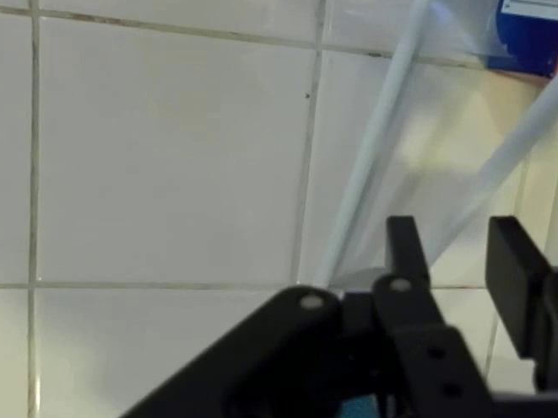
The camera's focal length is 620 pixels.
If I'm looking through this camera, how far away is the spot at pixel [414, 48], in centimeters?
26.9 centimeters
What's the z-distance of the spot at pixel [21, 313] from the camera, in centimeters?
27.9 centimeters
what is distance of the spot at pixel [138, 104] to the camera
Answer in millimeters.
259 millimeters
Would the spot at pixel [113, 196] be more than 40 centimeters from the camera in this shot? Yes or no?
No
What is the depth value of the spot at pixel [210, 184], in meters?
0.274 meters
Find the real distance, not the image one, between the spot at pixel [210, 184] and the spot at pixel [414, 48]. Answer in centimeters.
10.9 centimeters
